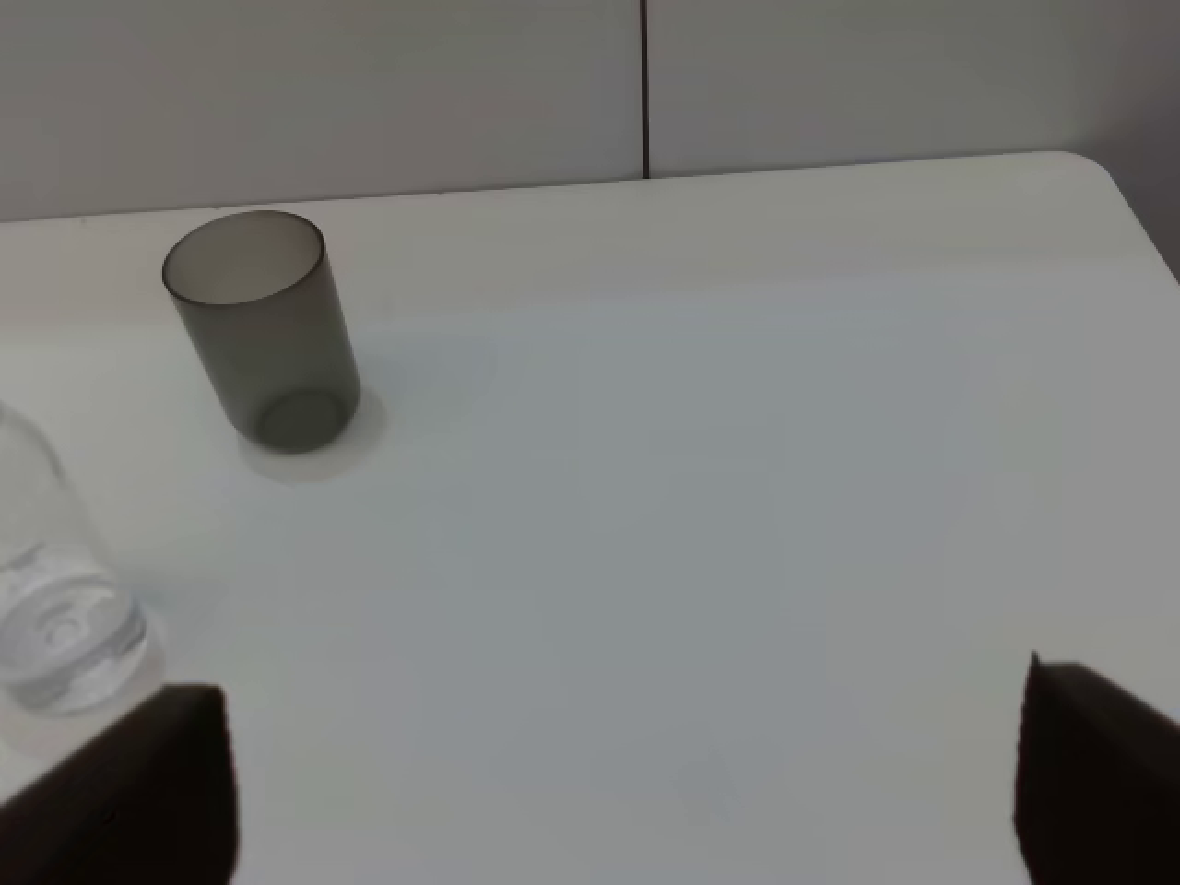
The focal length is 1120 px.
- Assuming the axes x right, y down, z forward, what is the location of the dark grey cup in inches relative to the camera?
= (-6.0, -2.9, 19.7)
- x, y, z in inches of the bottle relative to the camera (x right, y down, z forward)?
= (-7.8, 2.7, 16.9)
